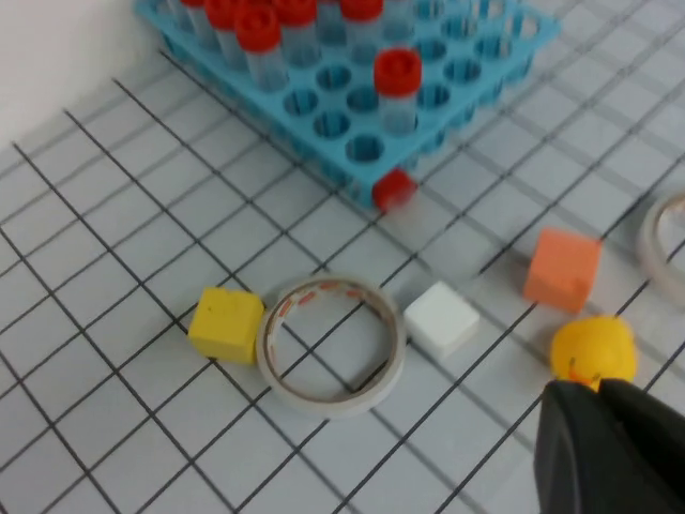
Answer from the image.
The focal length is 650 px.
Prompt: Depth reading at point (339, 278)?
Response: Depth: 43.6 cm.

Prompt: From this vantage point, how far off is point (95, 407)?
Response: I'd estimate 41.5 cm.

Prompt: Point (583, 466) closer than 16 cm to the lens? Write 1 for yes and 0 for no.
Response: 1

